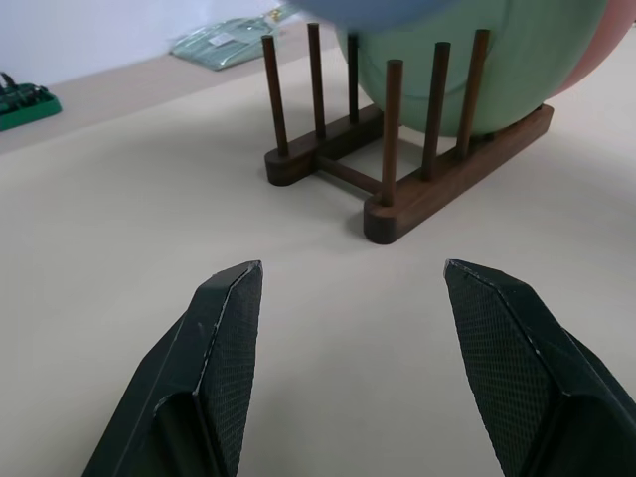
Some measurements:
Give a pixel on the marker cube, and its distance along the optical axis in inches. not found
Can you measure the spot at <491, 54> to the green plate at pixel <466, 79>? 0.8 inches
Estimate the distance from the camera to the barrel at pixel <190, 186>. not in view
